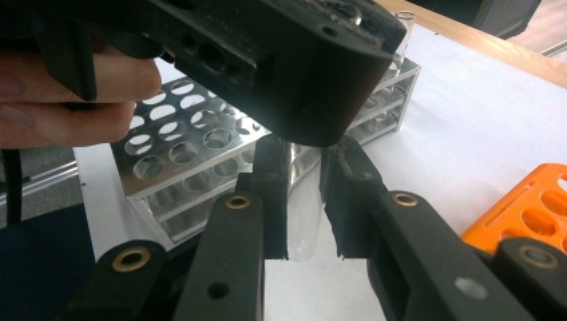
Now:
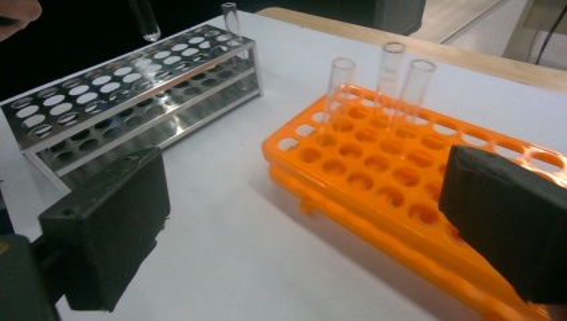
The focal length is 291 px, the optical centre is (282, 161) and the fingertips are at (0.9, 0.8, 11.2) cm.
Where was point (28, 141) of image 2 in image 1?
[135, 180]
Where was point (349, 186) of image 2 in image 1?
out of view
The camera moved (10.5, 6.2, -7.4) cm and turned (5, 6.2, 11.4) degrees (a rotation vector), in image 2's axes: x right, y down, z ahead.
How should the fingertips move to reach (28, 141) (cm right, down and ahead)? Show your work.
Same point in image 1: (135, 180)
Lens distortion: small
With the camera's turn undone = (135, 180) rotated by (-5, -6.2, -11.4) degrees = (101, 242)
Parallax in y = 242 - 141 = 101 px
Pixels from centre = 242 - 161 = 81 px
Depth = (focal length * move down - pixels from centre * move ahead) / parallax = (291 * 6.2 - 81 * (-7.4)) / 101 = (1804.2 - (-599.4)) / 101 = 2403.6 / 101 = 23.8 cm
Right of the camera ≈ -21.0 cm
Down from the camera ≈ -1.7 cm
Offset = (right, down, depth) - fingertips = (-21.0, -1.7, 23.8) - (0.9, 0.8, 11.2) = (-21.9, -2.5, 12.6) cm
Is that point where the fingertips would close? no
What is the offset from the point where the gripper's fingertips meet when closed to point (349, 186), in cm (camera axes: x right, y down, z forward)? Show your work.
Same point in image 1: out of view, so can't triangulate
Estimated depth ≈ 19.9 cm
Right of the camera = (x - centre x) * depth / focal length = (349 - 282) * 19.9 / 291 = 4.6 cm
Down from the camera = (y - centre y) * depth / focal length = (186 - 161) * 19.9 / 291 = 1.7 cm
Offset = (right, down, depth) - fingertips = (4.6, 1.7, 19.9) - (0.9, 0.8, 11.2) = (3.7, 0.9, 8.7) cm
Is that point where the fingertips would close? no
